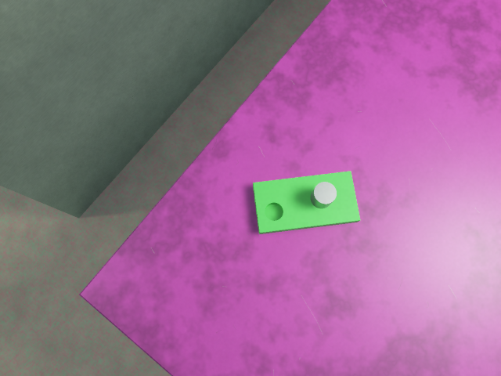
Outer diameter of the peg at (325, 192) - 28 mm
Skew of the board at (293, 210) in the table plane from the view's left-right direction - 7 degrees
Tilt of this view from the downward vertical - 14 degrees
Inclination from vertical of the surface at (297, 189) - 90 degrees
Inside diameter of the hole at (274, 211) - 24 mm
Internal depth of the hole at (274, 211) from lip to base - 12 mm
